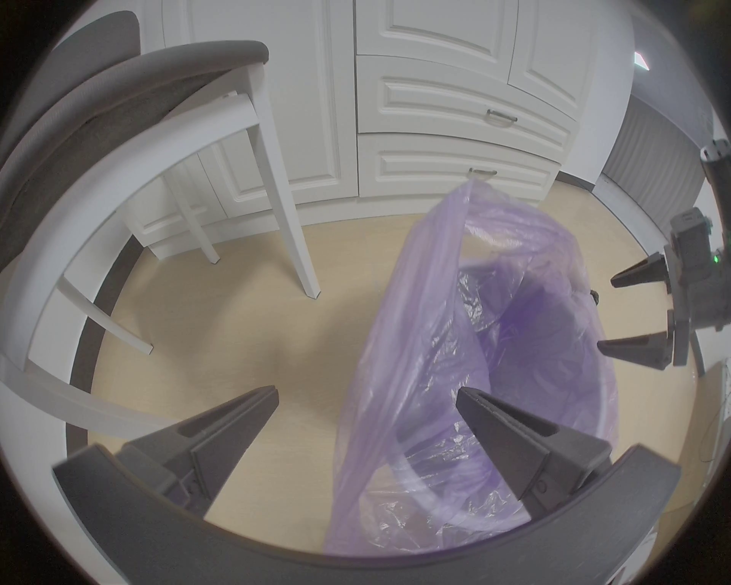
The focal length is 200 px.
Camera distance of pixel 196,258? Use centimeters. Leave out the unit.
53.7
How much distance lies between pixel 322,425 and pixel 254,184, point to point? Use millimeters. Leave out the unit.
583
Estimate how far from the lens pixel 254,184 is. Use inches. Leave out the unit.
17.6
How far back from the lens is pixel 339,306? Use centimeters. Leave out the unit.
43.5
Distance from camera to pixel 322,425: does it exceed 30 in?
nope
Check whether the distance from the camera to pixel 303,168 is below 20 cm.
nope
